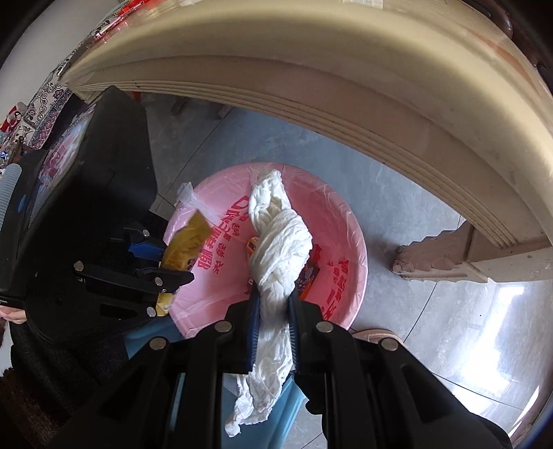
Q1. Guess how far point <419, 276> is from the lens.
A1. It's roughly 34.3 cm from the lens.

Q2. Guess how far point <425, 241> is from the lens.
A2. It's roughly 31.4 cm from the lens.

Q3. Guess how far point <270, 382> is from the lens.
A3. It's roughly 10.2 cm from the lens.

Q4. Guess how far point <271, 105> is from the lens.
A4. It's roughly 15.9 cm from the lens.

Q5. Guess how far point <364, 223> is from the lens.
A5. It's roughly 48.4 cm from the lens.

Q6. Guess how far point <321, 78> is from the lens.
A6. It's roughly 9.6 cm from the lens.

